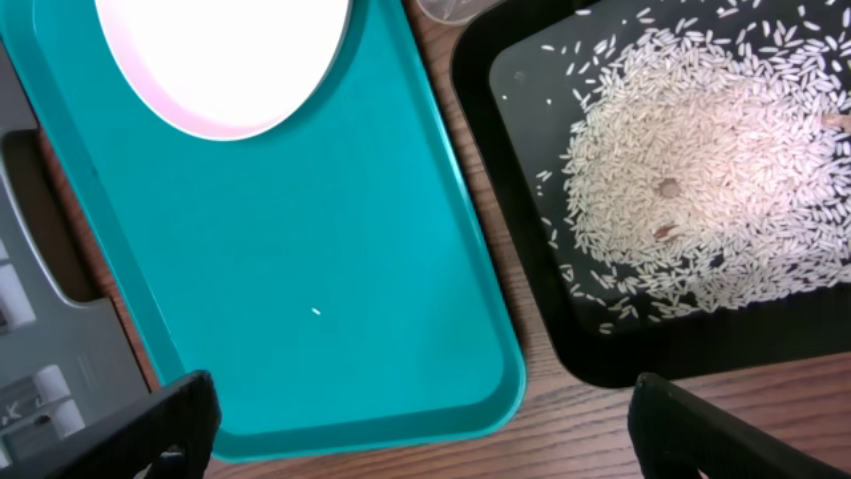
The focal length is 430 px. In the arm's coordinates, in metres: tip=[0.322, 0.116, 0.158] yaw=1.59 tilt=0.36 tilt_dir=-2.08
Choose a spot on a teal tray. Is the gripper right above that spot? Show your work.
Teal tray: pixel (302, 218)
Going straight down, the gripper lands at: (509, 237)
Gap right in the image ≈ -0.139 m
Gap up in the image ≈ -0.003 m
Image right, in the arm's axes = (cos(yaw), sin(yaw)) = (cos(1.59), sin(1.59)) = (-0.019, 1.000)
Image up, in the arm's axes = (-sin(yaw), cos(yaw)) = (-1.000, -0.019)
Move = gap right × image right + gap up × image up = -0.139 × (-0.019, 1.000) + (-0.003) × (-1.000, -0.019) = (0.006, -0.139) m
Target = tip + move = (0.322, 0.116) + (0.006, -0.139) = (0.328, -0.023) m
Length of the move = √(0.006² + (-0.139)²) = 0.139 m
Lined up (within 0.02 m)? 0.139 ≥ 0.02, so no
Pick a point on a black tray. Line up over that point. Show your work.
Black tray: pixel (793, 327)
Going straight down, the gripper lands at: (509, 237)
Gap right in the image ≈ 0.132 m
Gap up in the image ≈ -0.030 m
Image right, in the arm's axes = (cos(yaw), sin(yaw)) = (cos(1.59), sin(1.59)) = (-0.019, 1.000)
Image up, in the arm's axes = (-sin(yaw), cos(yaw)) = (-1.000, -0.019)
Move = gap right × image right + gap up × image up = 0.132 × (-0.019, 1.000) + (-0.030) × (-1.000, -0.019) = (0.027, 0.133) m
Target = tip + move = (0.322, 0.116) + (0.027, 0.133) = (0.349, 0.249) m
Length of the move = √(0.027² + 0.133²) = 0.136 m
Lined up already (within 0.02 m)? 0.136 ≥ 0.02, so no
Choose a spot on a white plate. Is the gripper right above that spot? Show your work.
White plate: pixel (222, 60)
Going straight down, the gripper lands at: (509, 237)
Gap right in the image ≈ -0.189 m
Gap up in the image ≈ 0.099 m
Image right, in the arm's axes = (cos(yaw), sin(yaw)) = (cos(1.59), sin(1.59)) = (-0.019, 1.000)
Image up, in the arm's axes = (-sin(yaw), cos(yaw)) = (-1.000, -0.019)
Move = gap right × image right + gap up × image up = -0.189 × (-0.019, 1.000) + 0.099 × (-1.000, -0.019) = (-0.095, -0.191) m
Target = tip + move = (0.322, 0.116) + (-0.095, -0.191) = (0.227, -0.075) m
Length of the move = √((-0.095)² + (-0.191)²) = 0.213 m
Lined up (within 0.02 m)? 0.213 ≥ 0.02, so no
